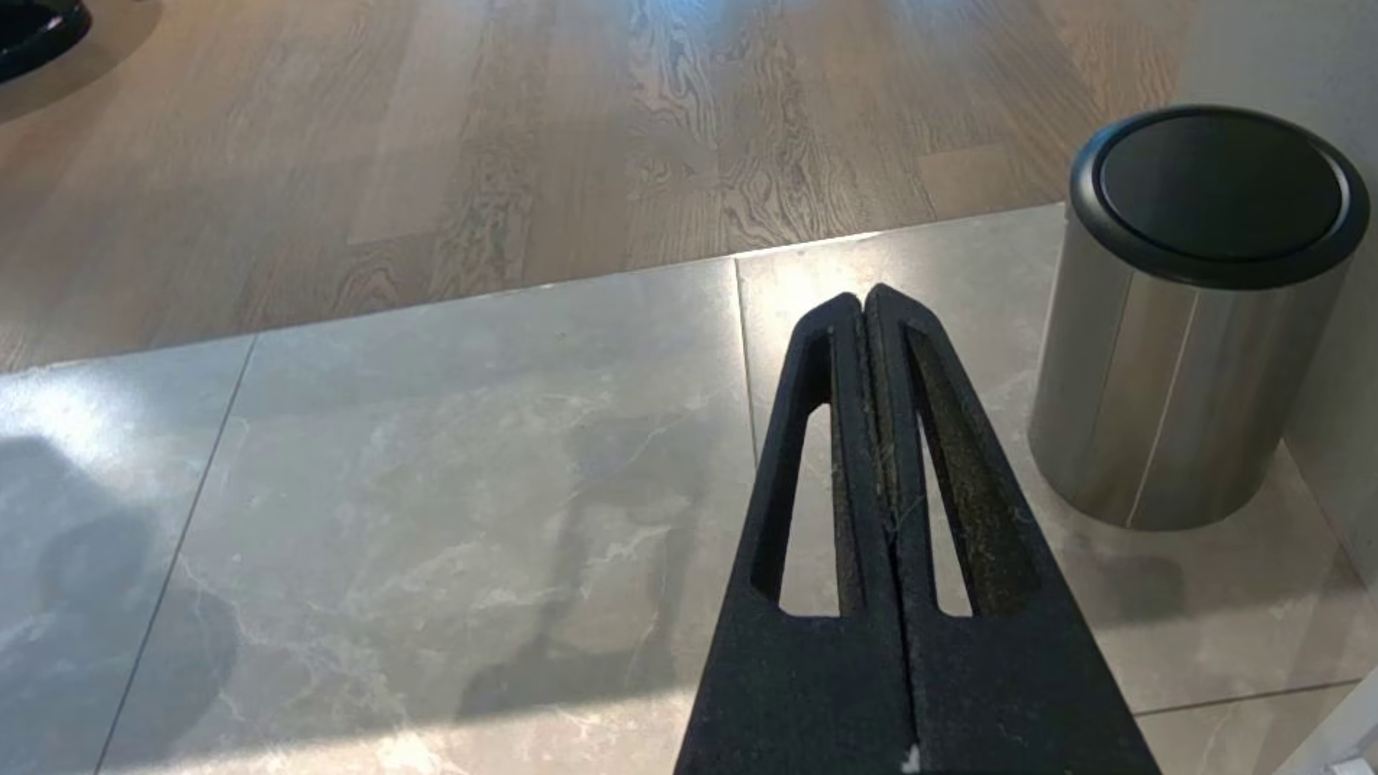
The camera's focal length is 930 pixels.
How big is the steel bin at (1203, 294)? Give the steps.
True size: about 35.2 cm
Edge pixels: (1165, 530), (1234, 108)
Size in pixels = sqrt((1234 - 1165)^2 + (530 - 108)^2) = 428 px
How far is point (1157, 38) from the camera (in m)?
1.257
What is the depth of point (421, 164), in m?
1.261
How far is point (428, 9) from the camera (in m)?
1.538
